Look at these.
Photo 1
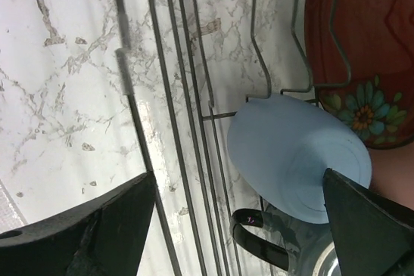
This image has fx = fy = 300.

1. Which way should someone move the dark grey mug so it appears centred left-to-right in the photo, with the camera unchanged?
Left.
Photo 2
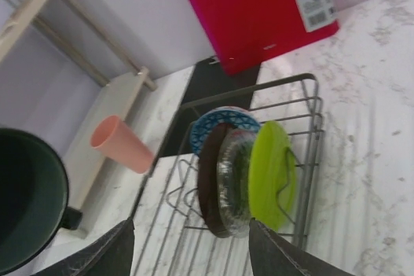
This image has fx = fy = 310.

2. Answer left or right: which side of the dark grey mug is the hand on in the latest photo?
Right.
